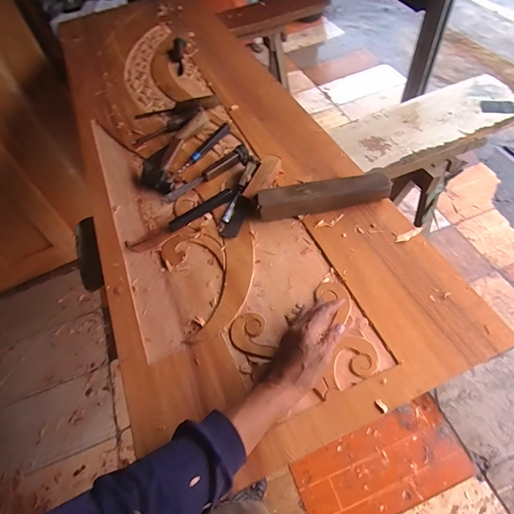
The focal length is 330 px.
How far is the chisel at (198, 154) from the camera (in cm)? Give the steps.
Edges: (172, 177), (229, 125)
Real size ~ 19.2 cm
Apparent size = sqrt((229 - 172)**2 + (177 - 125)**2) = 77 px
Distance = focal length * real size / apparent size = 330 * 19.2 / 77 = 82.3 cm
